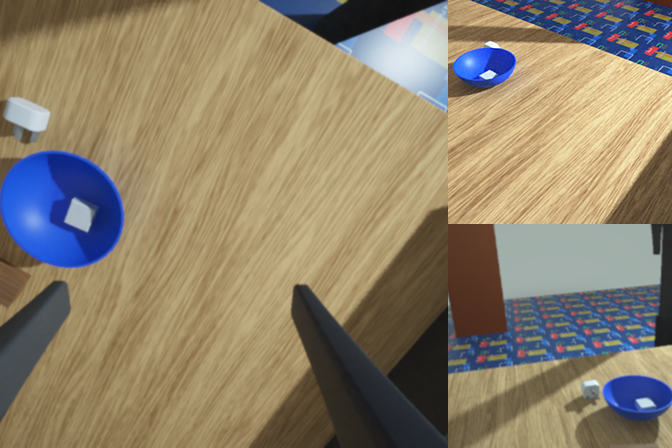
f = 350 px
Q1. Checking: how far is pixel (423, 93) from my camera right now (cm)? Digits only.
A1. 117.2

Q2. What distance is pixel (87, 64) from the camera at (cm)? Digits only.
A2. 38.6

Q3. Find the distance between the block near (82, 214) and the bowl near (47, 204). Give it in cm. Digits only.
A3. 5.2

